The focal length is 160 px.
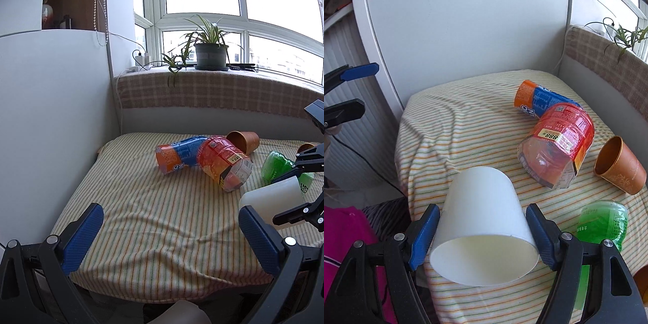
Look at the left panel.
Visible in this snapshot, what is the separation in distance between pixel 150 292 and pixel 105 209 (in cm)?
17.5

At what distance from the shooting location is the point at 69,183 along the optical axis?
400 mm

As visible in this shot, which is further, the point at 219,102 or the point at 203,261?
the point at 219,102

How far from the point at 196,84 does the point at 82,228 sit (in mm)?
560

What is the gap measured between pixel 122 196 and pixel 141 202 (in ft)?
0.147

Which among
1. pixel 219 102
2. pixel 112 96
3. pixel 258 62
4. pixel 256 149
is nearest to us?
pixel 256 149

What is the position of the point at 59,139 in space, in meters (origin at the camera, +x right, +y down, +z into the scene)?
(-0.266, -0.057, 0.361)

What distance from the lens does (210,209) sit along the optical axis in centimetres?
27.4

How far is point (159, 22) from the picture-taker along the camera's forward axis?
0.913 metres

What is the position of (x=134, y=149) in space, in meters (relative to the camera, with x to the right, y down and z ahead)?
(-0.079, -0.035, 0.465)

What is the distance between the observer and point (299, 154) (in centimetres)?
20.2

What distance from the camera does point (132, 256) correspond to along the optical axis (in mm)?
210

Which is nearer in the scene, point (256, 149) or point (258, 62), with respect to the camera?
point (256, 149)

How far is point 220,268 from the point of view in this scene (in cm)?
18.1

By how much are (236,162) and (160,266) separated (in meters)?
0.206

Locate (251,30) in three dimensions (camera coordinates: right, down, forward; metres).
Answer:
(0.669, -1.007, 0.800)

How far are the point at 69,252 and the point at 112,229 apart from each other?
20.7 centimetres

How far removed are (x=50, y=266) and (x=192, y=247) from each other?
0.705 feet

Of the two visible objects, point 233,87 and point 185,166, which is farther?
point 233,87

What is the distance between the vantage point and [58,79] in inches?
12.48

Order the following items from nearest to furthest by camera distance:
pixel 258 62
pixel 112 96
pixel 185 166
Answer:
pixel 185 166
pixel 112 96
pixel 258 62

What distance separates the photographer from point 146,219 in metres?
0.267

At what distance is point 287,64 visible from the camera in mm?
888
